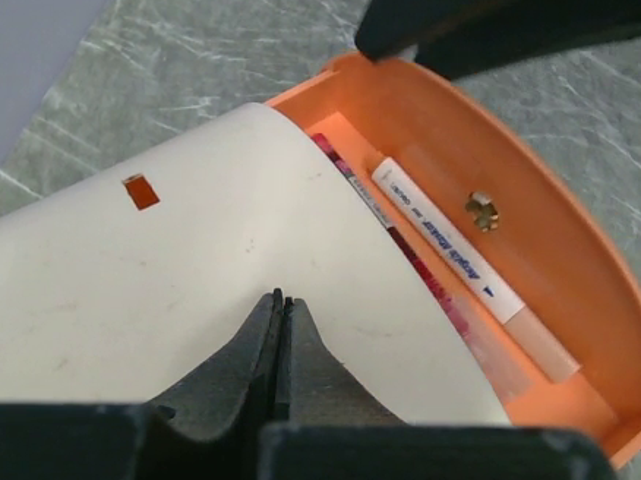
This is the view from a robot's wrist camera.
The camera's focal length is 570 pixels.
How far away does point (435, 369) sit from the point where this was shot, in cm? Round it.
15 cm

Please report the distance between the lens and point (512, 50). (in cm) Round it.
20 cm

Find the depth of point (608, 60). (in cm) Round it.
58 cm

